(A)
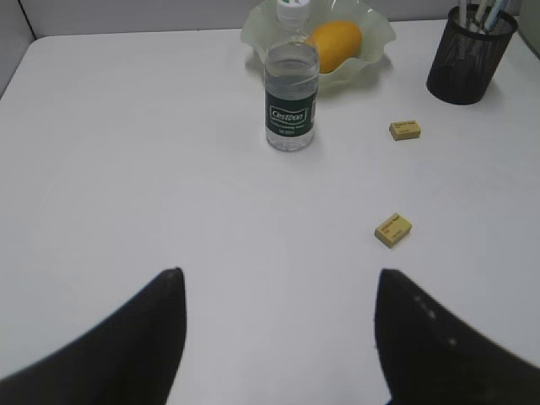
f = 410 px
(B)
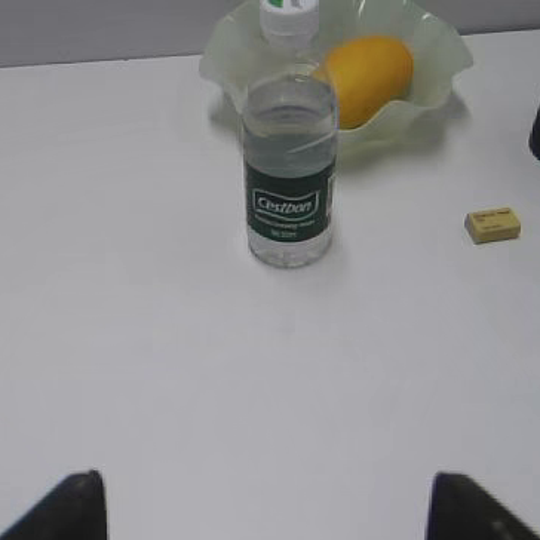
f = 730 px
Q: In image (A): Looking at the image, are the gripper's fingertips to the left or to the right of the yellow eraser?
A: left
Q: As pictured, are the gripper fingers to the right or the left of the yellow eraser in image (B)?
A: left
